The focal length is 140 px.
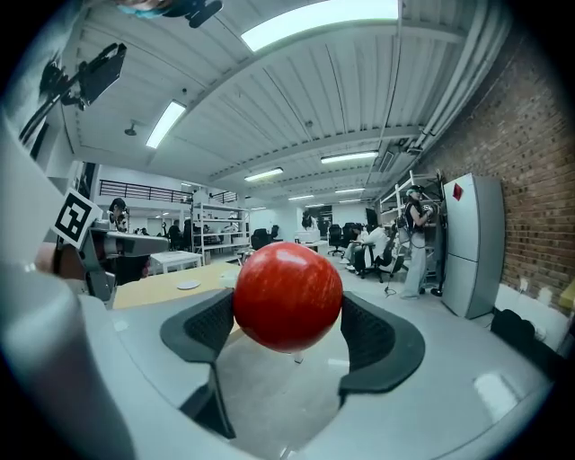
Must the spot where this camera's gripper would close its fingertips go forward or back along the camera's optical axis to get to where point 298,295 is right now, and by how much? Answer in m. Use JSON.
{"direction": "back", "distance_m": 0.044}

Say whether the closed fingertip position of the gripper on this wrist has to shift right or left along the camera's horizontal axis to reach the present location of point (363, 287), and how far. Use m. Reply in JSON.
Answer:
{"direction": "right", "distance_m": 1.333}

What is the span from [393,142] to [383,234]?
2056 mm

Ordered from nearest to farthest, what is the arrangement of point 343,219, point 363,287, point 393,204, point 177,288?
point 177,288 < point 363,287 < point 393,204 < point 343,219

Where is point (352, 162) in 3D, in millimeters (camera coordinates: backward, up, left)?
(-3429, 1770, -1813)

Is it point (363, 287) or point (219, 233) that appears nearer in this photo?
point (363, 287)

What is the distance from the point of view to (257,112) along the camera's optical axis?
169.8 cm

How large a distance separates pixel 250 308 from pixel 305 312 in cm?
3.1

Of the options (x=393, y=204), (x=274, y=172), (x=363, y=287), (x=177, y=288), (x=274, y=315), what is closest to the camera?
(x=274, y=315)

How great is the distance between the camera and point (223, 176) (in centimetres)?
360.9

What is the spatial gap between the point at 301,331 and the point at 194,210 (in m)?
4.474

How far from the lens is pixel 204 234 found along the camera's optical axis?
3330 mm

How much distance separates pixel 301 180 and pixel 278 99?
3.178m

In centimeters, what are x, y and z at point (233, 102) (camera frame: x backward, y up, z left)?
(-143.5, 170.9, 77.8)

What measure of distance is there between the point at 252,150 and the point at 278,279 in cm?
328.6

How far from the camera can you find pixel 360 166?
3695mm

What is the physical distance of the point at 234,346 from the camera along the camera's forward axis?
315mm

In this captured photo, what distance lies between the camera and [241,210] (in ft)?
15.310

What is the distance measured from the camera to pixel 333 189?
16.770 feet

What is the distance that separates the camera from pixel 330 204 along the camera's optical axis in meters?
5.379

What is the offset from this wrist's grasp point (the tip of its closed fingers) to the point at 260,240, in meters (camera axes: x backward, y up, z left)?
(-2.716, -0.281, 0.579)

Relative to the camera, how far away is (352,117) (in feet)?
5.852

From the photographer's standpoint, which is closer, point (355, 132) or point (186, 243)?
point (355, 132)

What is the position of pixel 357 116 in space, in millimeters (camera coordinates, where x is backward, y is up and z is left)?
(-1752, 1803, -1140)

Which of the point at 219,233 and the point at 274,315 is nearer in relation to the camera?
the point at 274,315

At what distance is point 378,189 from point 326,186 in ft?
6.743

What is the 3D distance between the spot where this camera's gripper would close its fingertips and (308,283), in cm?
5.0
